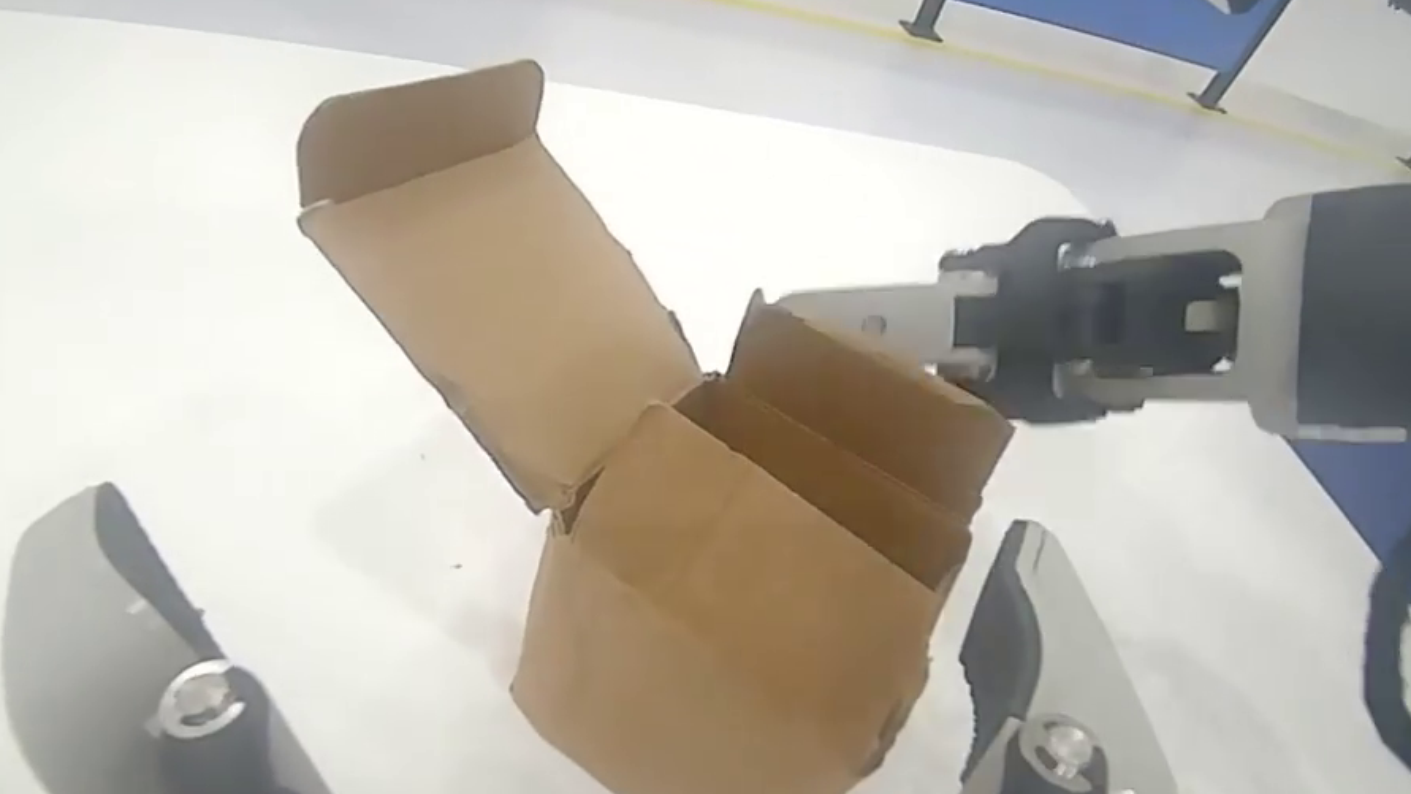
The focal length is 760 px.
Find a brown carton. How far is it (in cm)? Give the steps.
Pixel: (760, 533)
Edge pixels: (301, 222), (919, 691)
Size in the image = sqrt((919 - 301)^2 + (691 - 222)^2) = 776 px
Real size: about 15.4 cm
Distance from the camera = focal length * real size / size in the image = 760 * 15.4 / 776 = 15.1 cm
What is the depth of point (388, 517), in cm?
25.4
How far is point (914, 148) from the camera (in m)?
0.53
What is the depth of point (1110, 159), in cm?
253.8
